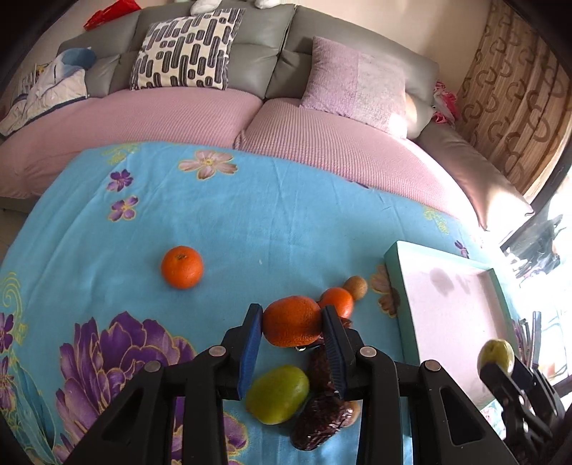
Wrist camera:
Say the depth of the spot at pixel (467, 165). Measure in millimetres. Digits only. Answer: 587
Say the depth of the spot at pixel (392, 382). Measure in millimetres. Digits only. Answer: 59
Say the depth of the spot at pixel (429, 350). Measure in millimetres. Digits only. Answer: 202
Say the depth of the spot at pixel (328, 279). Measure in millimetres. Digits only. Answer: 231
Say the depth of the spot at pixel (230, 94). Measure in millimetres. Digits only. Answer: 576
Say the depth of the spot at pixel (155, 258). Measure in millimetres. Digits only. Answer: 188
